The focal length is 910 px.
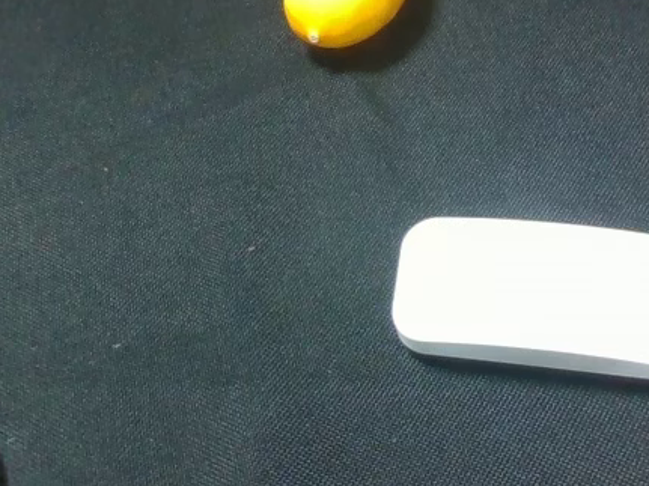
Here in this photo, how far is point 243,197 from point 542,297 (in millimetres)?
153

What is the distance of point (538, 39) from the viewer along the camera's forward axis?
19.03 inches

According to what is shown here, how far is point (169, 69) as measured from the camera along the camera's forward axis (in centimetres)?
49.5

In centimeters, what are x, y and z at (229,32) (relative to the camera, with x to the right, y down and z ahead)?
(-5.1, -11.4, 50.4)

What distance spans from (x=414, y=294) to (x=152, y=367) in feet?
0.39

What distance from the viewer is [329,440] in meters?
0.38

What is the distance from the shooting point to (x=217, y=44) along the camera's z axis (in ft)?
1.64

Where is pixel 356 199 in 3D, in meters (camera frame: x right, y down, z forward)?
(0.015, -0.021, 0.440)

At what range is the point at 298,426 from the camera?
0.38 m

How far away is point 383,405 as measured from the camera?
38.1cm

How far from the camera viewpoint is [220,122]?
473 millimetres

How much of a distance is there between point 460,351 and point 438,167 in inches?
3.98

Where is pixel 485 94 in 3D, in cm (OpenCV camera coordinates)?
(8.2, -7.6, 46.7)

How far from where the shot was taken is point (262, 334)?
40.5cm

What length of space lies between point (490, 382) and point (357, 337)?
0.199 feet

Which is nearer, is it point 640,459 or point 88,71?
point 640,459

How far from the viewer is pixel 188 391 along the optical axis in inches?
15.49

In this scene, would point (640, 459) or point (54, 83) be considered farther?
point (54, 83)

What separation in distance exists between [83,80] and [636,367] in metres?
0.32

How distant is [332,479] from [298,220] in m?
0.13
